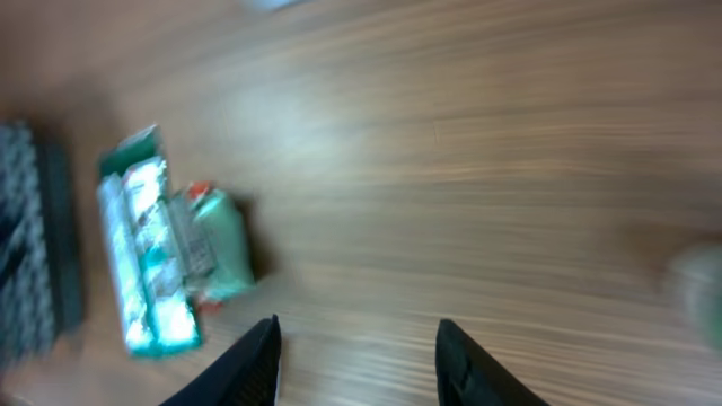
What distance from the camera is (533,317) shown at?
294mm

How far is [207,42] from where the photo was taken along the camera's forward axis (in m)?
0.42

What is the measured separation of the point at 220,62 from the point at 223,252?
213mm

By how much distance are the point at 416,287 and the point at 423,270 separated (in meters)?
0.02

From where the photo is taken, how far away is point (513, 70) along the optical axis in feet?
0.93

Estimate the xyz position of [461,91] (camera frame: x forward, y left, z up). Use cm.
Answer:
(30.1, -8.6, 9.1)

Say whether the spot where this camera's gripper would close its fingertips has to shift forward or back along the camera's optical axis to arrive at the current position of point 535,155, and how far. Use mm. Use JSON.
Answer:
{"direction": "forward", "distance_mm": 187}

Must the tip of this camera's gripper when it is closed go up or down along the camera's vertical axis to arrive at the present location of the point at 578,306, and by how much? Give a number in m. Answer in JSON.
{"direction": "down", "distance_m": 0.045}

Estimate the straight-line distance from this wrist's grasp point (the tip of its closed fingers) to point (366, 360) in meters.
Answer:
0.30

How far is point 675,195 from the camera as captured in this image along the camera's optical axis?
24.7 centimetres

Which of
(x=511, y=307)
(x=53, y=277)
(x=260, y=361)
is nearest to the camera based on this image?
(x=260, y=361)

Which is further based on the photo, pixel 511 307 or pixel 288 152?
pixel 288 152

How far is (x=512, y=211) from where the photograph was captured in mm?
293

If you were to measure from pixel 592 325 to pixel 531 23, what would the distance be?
234 mm

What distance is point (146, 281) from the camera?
48.0 cm

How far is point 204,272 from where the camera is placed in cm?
39.0

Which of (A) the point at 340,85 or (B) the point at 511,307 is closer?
(B) the point at 511,307

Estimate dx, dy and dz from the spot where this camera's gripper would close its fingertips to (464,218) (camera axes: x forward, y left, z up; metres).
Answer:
(0.215, -0.091, 0.021)

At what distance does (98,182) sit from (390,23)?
1.551 feet

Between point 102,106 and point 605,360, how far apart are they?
0.65m

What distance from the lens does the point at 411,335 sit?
1.116 ft

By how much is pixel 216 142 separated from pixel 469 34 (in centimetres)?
29.5

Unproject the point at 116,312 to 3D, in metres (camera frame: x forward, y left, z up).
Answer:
(0.543, 0.360, -0.166)

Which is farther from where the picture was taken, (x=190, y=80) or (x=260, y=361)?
(x=190, y=80)

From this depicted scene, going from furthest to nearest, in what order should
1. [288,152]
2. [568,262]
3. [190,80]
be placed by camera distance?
1. [190,80]
2. [288,152]
3. [568,262]

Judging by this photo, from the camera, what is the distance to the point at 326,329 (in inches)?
14.99

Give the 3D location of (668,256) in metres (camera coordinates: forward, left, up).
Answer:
(0.252, -0.216, -0.038)
